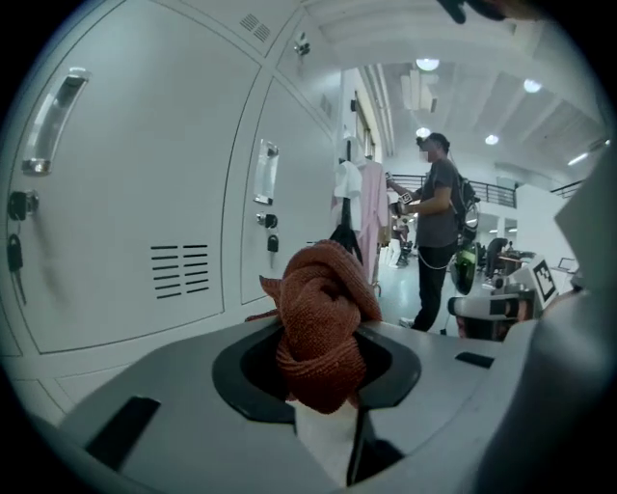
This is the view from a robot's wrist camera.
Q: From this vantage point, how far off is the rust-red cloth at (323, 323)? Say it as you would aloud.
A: seventy-nine millimetres
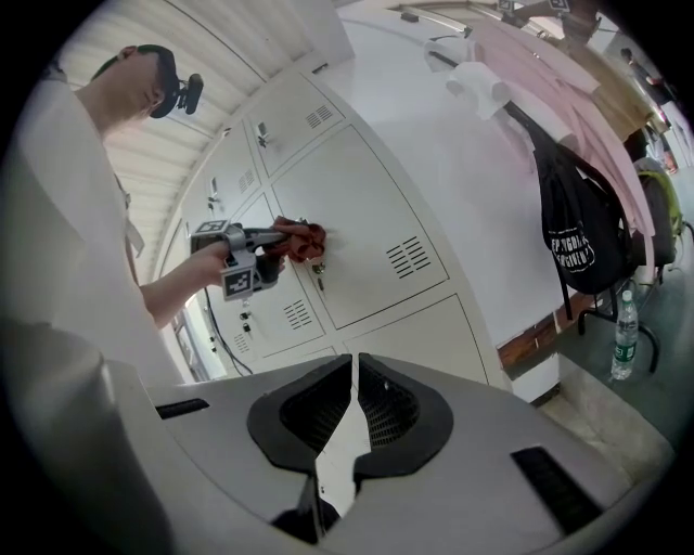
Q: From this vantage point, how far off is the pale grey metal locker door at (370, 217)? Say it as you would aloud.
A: three hundred seventeen millimetres
